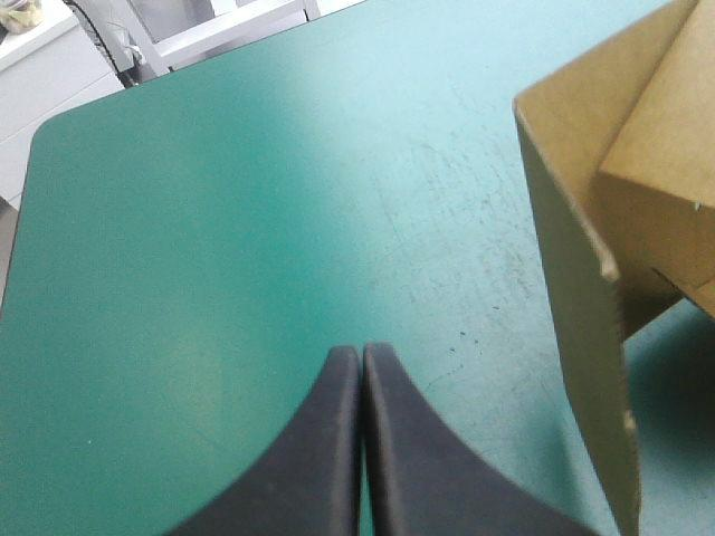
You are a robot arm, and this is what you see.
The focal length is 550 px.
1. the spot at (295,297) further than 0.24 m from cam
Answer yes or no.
Yes
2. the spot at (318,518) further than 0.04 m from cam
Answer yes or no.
Yes
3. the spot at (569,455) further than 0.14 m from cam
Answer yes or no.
Yes
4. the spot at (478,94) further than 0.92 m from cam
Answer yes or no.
No
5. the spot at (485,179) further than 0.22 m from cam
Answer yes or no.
Yes
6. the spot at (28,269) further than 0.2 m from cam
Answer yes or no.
Yes
